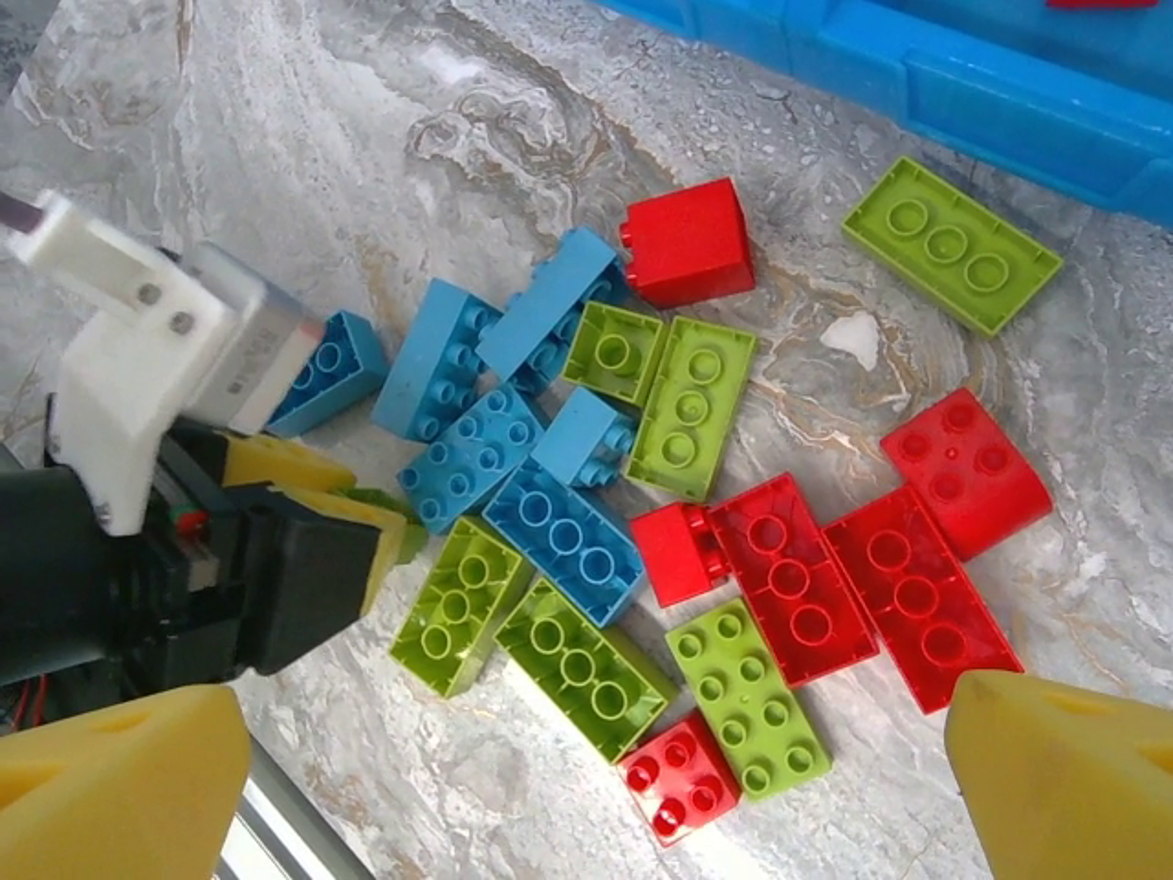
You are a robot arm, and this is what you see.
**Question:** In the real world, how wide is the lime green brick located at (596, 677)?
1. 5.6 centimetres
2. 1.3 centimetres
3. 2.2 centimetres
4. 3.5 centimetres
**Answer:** 4. 3.5 centimetres

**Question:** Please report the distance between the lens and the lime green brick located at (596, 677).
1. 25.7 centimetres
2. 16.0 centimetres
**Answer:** 1. 25.7 centimetres

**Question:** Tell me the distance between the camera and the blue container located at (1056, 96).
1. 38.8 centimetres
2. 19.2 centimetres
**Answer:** 2. 19.2 centimetres

